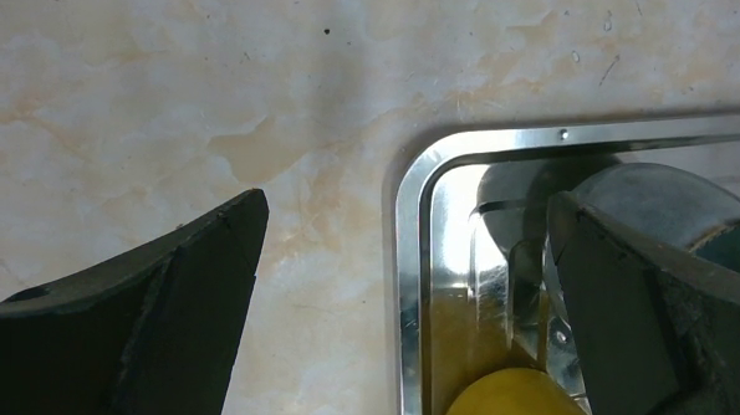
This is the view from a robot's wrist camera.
jaw tips to the metal tray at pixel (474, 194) forward along the tool axis: 2.3in
left/right shift for the metal tray: right by 1.4in
